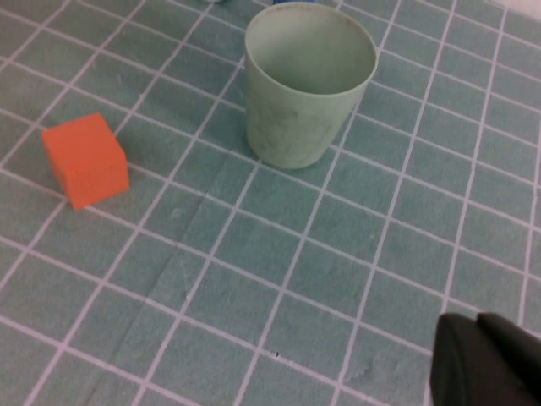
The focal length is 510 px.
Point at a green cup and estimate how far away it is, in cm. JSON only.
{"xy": [313, 57], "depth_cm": 35.2}
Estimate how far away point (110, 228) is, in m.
0.319
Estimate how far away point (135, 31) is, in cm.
41.2
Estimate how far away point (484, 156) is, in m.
0.408
